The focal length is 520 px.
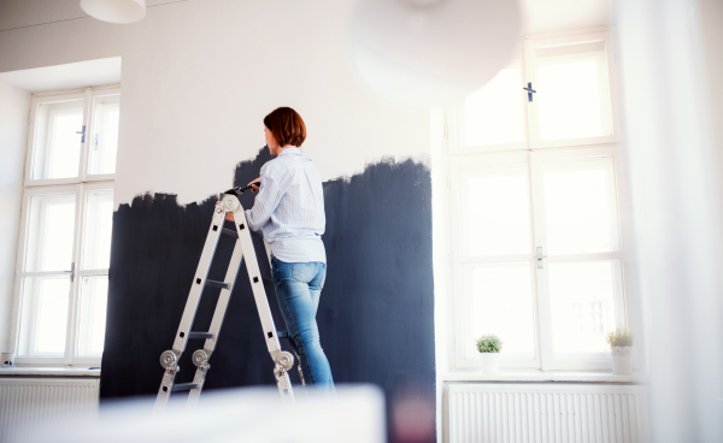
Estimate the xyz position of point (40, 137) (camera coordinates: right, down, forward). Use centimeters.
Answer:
(-220, -57, 356)

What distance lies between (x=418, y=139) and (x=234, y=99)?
104 centimetres

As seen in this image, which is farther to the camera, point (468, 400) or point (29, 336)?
point (29, 336)

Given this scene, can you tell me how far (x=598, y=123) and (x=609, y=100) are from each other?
13cm

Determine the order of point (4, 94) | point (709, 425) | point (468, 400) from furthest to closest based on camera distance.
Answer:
point (4, 94) → point (468, 400) → point (709, 425)

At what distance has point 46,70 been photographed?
3.25 meters

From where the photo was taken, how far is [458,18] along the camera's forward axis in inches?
107

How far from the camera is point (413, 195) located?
2494 millimetres

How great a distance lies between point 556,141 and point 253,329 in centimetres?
183

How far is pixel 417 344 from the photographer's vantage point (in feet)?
7.81

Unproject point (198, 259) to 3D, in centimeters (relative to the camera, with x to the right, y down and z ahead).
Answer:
(-85, 20, 272)

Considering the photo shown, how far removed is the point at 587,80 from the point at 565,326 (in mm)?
1348

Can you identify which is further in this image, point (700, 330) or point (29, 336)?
point (29, 336)

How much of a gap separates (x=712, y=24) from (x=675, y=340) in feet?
8.25

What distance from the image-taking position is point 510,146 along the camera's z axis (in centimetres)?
276

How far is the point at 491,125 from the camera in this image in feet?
9.45

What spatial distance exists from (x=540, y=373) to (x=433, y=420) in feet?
1.83

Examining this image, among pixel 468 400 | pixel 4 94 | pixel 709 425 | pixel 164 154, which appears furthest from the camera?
pixel 4 94

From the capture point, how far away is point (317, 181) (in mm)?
2180

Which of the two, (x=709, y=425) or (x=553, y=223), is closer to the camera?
(x=709, y=425)

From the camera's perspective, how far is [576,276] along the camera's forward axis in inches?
104

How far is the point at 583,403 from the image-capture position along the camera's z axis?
7.61ft

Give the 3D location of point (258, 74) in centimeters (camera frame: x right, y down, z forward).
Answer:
(-55, -79, 279)
